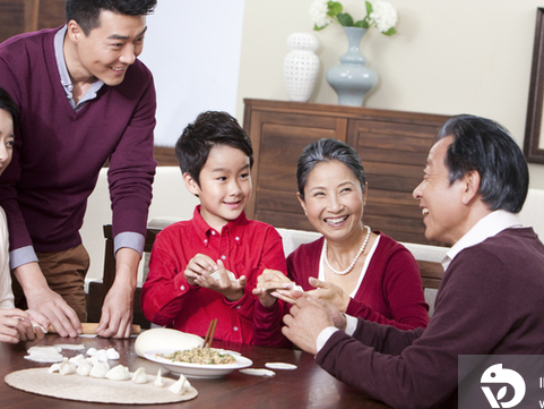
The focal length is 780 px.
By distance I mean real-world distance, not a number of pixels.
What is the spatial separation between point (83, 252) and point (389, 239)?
3.14 feet

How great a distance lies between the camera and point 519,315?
4.50ft

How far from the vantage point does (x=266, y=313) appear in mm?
1940

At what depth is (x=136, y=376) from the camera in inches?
56.5

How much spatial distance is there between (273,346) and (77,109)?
872 millimetres

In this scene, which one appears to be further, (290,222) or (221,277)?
(290,222)

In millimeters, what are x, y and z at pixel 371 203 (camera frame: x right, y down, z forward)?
(672, -7, 5241)

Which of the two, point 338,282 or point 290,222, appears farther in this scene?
point 290,222

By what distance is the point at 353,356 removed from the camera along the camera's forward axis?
4.88 feet

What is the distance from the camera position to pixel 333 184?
7.34 feet

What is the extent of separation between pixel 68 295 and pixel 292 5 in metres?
3.95

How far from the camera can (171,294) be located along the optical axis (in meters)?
1.96

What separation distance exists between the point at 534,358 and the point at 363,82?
164 inches

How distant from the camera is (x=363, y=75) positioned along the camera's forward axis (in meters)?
5.40

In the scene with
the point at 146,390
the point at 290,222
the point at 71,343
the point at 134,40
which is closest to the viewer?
the point at 146,390

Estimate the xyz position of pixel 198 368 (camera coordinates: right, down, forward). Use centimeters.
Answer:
(-14, 32, 149)

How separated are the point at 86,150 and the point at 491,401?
1.36 meters

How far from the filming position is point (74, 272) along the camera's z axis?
94.4 inches

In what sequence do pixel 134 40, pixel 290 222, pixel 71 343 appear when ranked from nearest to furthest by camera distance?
1. pixel 71 343
2. pixel 134 40
3. pixel 290 222

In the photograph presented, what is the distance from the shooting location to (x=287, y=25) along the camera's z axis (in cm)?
586

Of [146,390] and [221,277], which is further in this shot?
[221,277]

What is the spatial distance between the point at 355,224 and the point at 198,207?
1.51ft

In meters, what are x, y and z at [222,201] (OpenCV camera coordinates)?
(-0.14, -0.01, 2.13)
